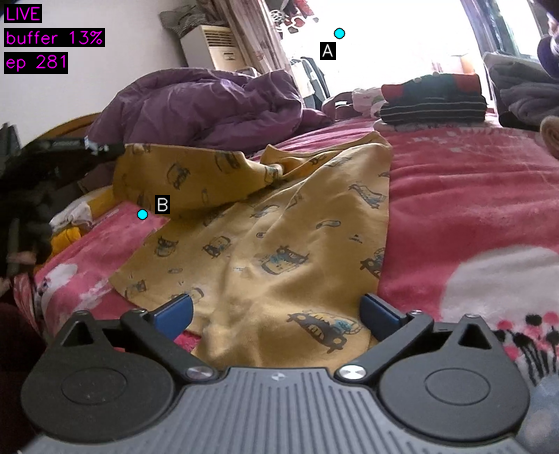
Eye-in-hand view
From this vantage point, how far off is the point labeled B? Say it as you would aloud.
fifty-two centimetres
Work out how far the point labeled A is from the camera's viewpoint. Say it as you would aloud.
two hundred fifty-two centimetres
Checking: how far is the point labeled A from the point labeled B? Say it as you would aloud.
three hundred forty-three centimetres
